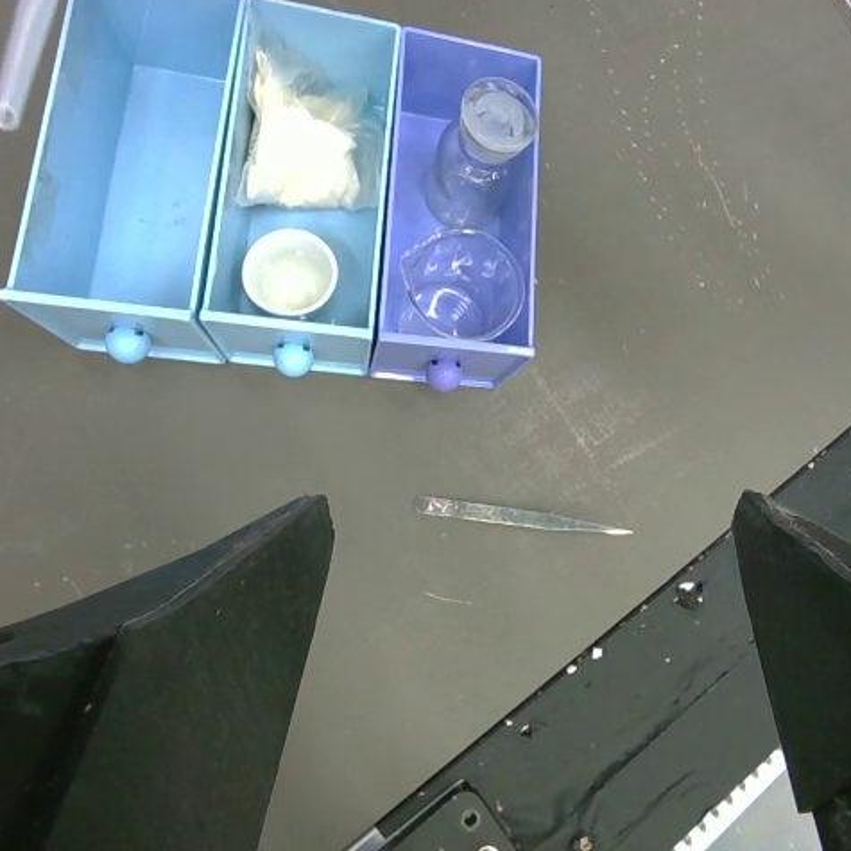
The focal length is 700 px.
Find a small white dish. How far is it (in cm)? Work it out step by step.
Position in the image: (291, 267)
Opposite edges: (242, 273), (337, 273)
Span in the image = 337 − 242 = 95 px
Real span ≈ 4.6 cm
Distance from the camera = focal length × real span / span in the image = 700 × 4.6 / 95 = 33.9 cm
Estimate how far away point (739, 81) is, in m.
0.49
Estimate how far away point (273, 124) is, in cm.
35.1
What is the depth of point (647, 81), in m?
0.47
